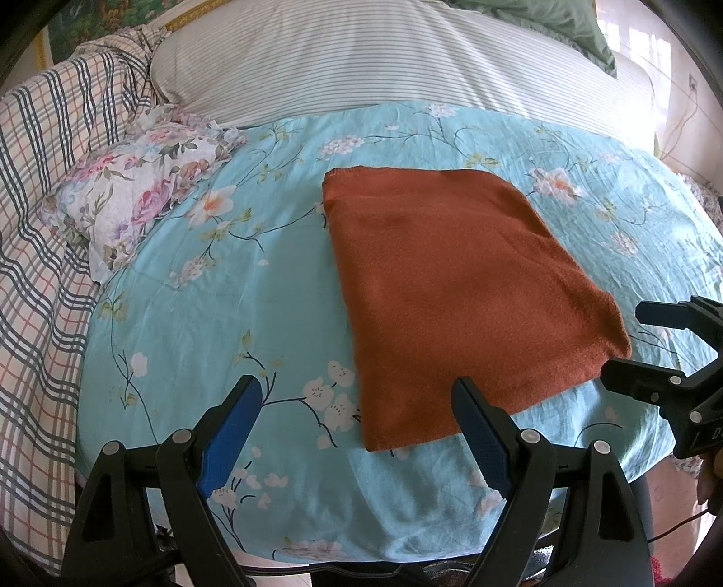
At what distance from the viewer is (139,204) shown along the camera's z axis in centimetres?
36.6

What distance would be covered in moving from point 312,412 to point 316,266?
153mm

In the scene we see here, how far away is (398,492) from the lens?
0.157 meters

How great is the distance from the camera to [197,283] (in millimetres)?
299

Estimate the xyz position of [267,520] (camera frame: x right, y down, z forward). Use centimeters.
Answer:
(-6.7, 16.2, 15.3)

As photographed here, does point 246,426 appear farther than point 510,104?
No

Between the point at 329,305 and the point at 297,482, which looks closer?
the point at 297,482

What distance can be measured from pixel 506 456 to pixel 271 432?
176 millimetres

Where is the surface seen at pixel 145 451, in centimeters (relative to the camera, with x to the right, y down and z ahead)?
(-6.8, 4.8, 6.0)

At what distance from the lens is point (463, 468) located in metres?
0.157

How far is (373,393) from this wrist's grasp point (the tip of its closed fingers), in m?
0.051

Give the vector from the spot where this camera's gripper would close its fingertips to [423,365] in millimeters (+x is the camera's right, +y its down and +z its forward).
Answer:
(44, 6, 45)

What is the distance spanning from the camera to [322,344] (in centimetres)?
23.3

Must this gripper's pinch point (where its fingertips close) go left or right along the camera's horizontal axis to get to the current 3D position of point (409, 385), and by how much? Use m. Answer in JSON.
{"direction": "right", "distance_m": 0.034}

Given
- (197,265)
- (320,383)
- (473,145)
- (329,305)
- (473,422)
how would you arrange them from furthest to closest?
1. (473,145)
2. (197,265)
3. (329,305)
4. (320,383)
5. (473,422)

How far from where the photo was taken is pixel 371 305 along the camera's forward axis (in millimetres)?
204

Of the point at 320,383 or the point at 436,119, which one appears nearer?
the point at 320,383

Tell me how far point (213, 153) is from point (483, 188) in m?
0.525

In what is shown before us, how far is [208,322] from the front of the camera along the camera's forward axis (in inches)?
10.32

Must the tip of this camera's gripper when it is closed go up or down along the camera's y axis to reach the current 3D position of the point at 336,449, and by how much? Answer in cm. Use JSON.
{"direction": "down", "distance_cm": 6.9}

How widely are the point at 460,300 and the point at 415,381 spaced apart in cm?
7.3

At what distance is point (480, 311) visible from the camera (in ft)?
0.637

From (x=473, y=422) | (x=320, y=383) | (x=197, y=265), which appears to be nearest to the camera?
(x=473, y=422)

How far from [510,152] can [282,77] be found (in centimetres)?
49.0

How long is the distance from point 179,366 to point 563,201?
0.548 meters

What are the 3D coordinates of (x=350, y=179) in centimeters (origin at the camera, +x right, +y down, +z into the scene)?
(-0.7, -15.3, 32.2)

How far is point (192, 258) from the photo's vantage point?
0.329 meters
